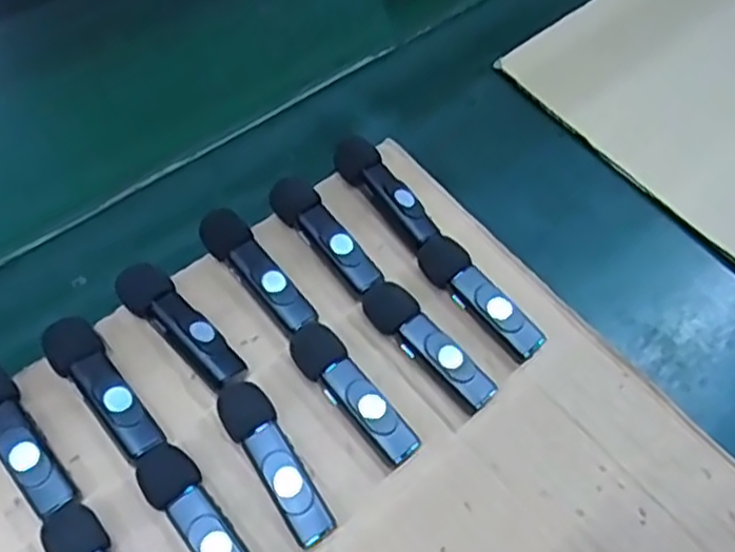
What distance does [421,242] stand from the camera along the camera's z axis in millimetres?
335

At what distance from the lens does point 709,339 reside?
14.36 inches

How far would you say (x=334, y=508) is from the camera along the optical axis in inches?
11.18

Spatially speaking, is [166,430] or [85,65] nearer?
[166,430]

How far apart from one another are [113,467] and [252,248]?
0.103 metres

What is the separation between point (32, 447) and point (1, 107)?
0.237 metres

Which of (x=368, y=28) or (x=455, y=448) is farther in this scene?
(x=368, y=28)

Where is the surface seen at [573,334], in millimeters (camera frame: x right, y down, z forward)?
(90, 25, 332)

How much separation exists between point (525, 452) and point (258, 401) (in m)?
0.107

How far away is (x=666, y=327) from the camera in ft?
1.198

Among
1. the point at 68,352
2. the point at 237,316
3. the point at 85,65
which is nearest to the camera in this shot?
the point at 68,352

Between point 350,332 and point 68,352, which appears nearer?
point 68,352

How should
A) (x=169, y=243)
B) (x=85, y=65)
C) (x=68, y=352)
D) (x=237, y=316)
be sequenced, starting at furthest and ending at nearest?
1. (x=85, y=65)
2. (x=169, y=243)
3. (x=237, y=316)
4. (x=68, y=352)

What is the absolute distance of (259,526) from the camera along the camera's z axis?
0.919 ft

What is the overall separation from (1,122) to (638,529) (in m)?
0.383

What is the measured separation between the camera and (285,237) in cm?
34.0

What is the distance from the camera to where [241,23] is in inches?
18.38

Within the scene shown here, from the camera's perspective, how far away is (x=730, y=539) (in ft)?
0.959

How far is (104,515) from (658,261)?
0.282 m

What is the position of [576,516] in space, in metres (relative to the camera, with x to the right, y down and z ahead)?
(0.080, 0.092, 0.291)

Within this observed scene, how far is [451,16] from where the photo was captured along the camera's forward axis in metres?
0.479

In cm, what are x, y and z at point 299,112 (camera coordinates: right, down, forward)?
(-3.8, -9.1, 42.2)

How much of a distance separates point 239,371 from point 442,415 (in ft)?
0.273
